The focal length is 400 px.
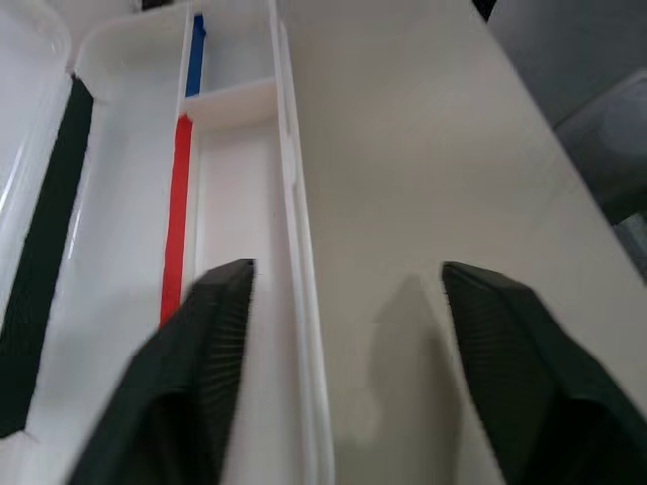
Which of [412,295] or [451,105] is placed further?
[451,105]

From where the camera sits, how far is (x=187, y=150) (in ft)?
0.461

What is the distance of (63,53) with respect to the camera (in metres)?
0.145

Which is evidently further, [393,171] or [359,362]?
[393,171]

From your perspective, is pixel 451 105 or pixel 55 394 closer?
pixel 55 394

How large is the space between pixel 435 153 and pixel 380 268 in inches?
1.86

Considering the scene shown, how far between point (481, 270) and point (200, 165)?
0.100 metres

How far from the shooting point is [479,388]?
3.56 inches

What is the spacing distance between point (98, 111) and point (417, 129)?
12.9cm

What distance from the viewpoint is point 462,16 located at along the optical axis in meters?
0.169

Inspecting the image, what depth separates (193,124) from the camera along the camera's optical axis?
0.482 ft

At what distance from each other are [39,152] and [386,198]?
0.370ft

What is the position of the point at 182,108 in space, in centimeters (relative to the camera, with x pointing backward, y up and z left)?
(-14.2, 4.9, 5.0)

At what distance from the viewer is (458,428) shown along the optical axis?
9.0 cm

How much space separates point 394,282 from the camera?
0.112 metres

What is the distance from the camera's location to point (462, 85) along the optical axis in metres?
0.148

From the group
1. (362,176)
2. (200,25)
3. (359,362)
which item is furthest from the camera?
(200,25)

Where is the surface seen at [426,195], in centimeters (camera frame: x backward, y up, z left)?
(-12.5, 1.5, -3.2)

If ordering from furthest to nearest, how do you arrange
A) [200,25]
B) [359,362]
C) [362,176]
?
[200,25], [362,176], [359,362]

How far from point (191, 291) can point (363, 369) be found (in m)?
0.049

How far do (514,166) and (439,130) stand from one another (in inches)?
1.10

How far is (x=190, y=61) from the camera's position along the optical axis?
0.158 m

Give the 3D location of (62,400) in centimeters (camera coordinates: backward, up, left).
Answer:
(-10.8, -4.3, 7.1)
